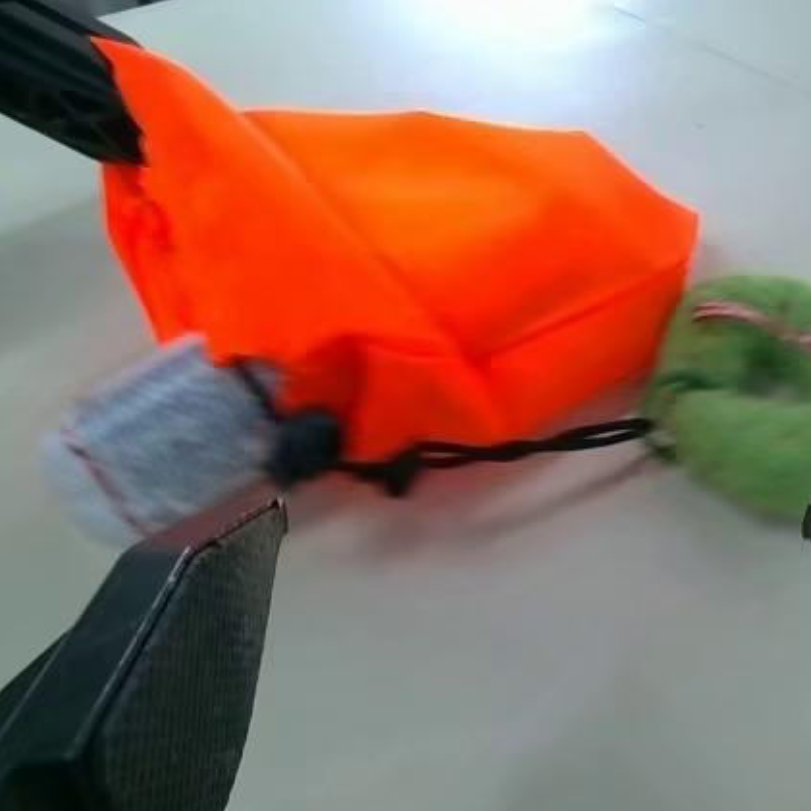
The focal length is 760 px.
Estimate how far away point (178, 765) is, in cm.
6.7
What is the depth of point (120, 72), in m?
0.186
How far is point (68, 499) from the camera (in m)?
0.169
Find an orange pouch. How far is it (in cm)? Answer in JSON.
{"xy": [449, 278], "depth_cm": 17.9}
